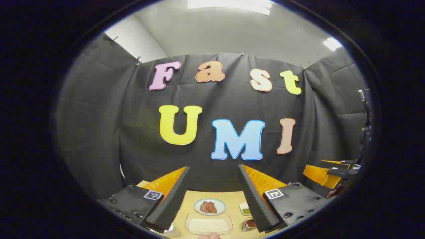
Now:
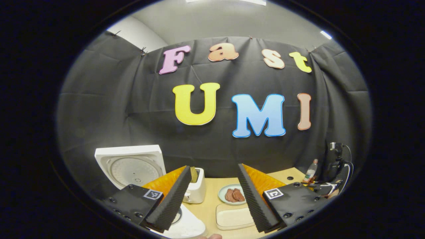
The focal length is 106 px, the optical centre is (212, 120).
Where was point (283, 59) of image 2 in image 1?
[272, 80]
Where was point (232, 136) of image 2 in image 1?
[210, 158]
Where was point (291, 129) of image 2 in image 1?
[269, 153]
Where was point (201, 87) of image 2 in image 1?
[184, 109]
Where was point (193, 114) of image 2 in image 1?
[176, 134]
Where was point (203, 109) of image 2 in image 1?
[185, 130]
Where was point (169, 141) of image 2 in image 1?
[154, 156]
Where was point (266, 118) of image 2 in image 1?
[244, 144]
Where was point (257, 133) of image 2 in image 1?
[234, 157]
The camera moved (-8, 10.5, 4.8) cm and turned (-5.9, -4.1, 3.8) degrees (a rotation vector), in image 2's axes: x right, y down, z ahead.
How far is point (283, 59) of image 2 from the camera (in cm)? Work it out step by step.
Same point in image 1: (272, 80)
Lens distortion: too large to triangulate
Estimated depth ≈ 57.9 cm
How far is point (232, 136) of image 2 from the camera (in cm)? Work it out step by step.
Same point in image 1: (210, 158)
Lens distortion: too large to triangulate
Estimated depth ≈ 70.2 cm
